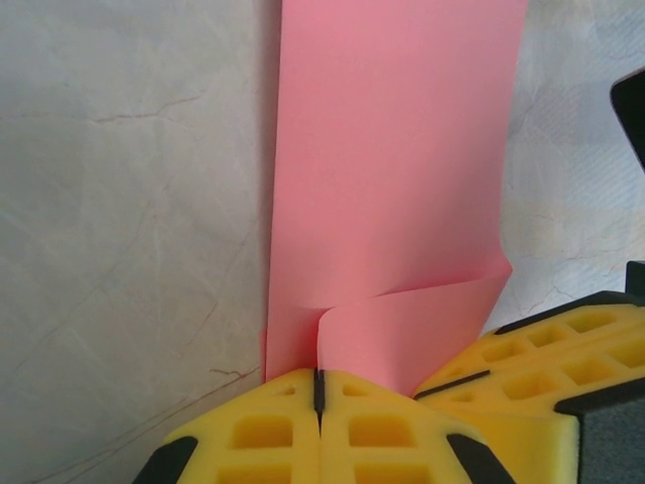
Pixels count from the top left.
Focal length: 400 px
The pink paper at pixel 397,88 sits 76 millimeters from the gripper's fingertips.
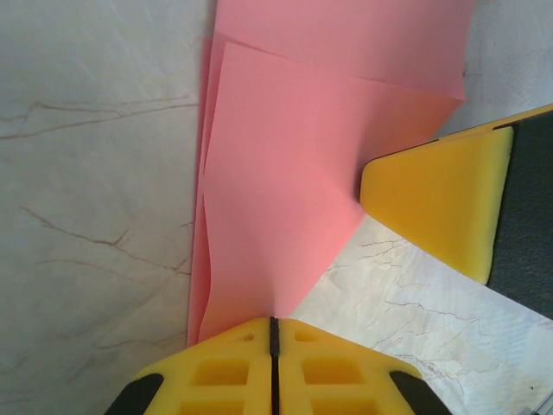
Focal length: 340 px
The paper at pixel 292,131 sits 55 millimeters from the gripper's fingertips.
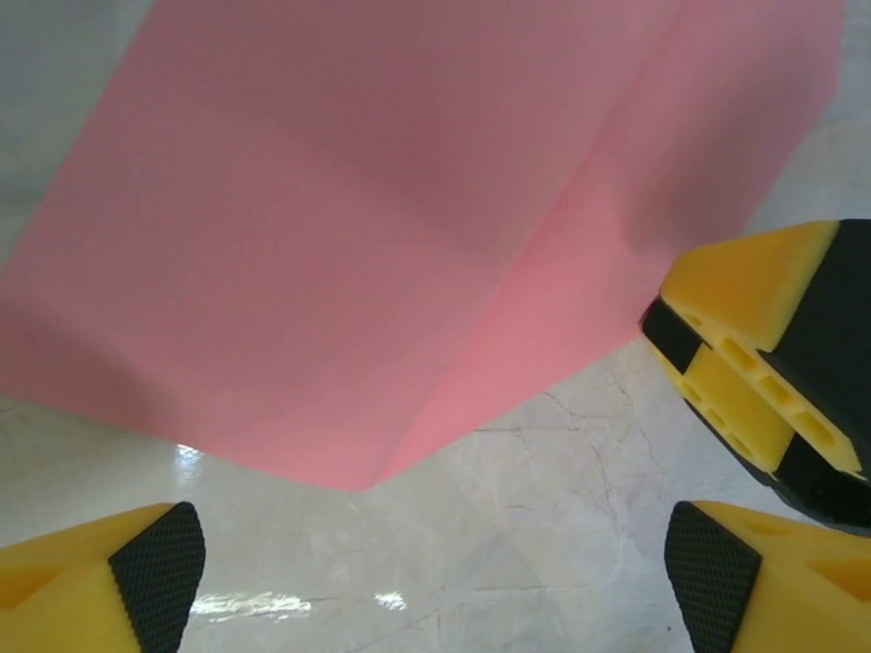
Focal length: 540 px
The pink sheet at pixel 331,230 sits 61 millimeters from the gripper's fingertips.
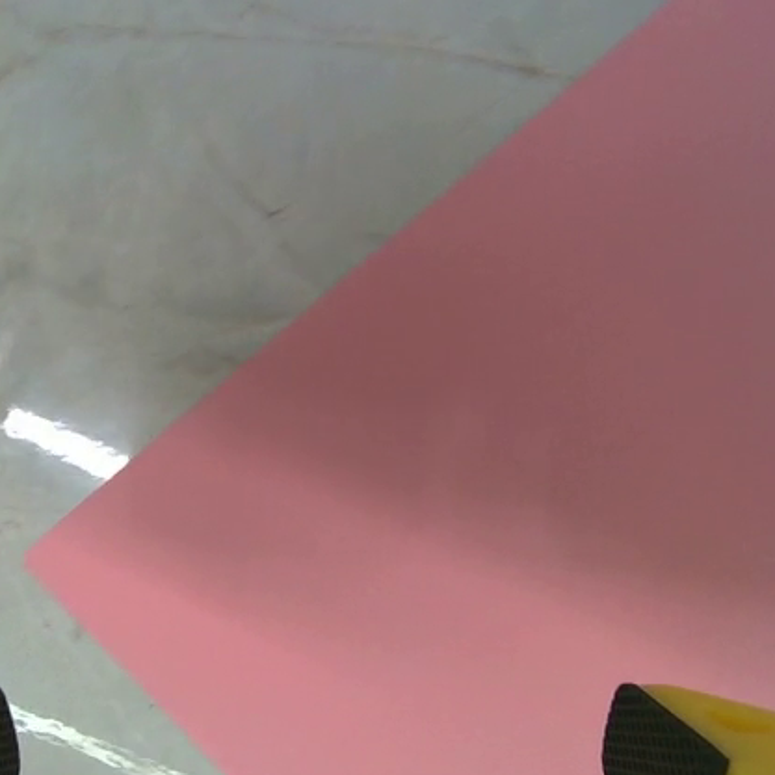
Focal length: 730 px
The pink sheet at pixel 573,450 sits 56 millimeters from the gripper's fingertips.
